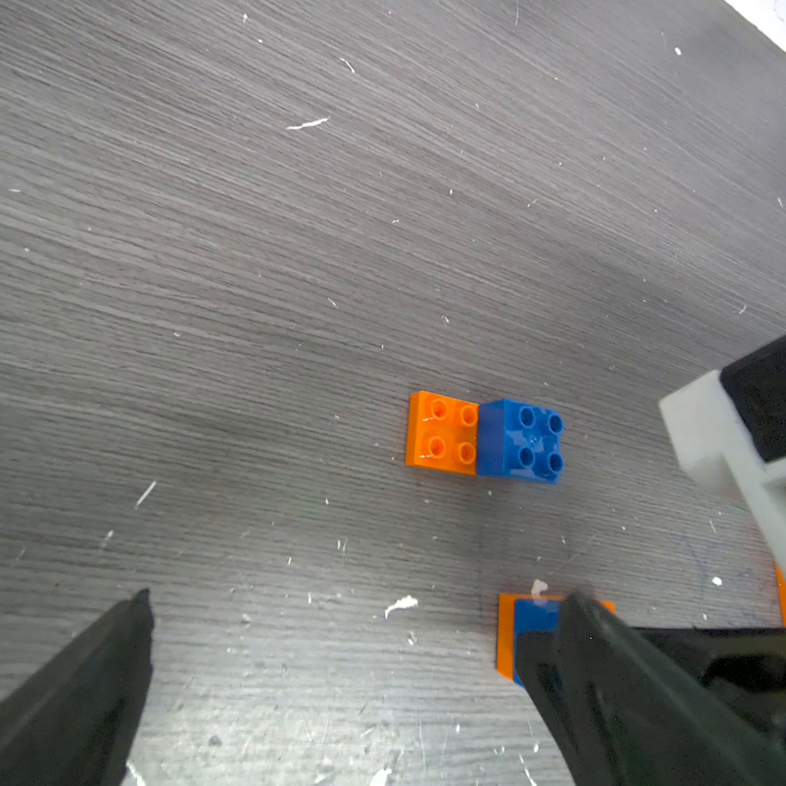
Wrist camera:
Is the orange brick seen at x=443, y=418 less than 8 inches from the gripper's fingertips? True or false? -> True.
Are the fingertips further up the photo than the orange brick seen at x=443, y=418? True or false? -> False.
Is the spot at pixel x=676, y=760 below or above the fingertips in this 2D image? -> Below.
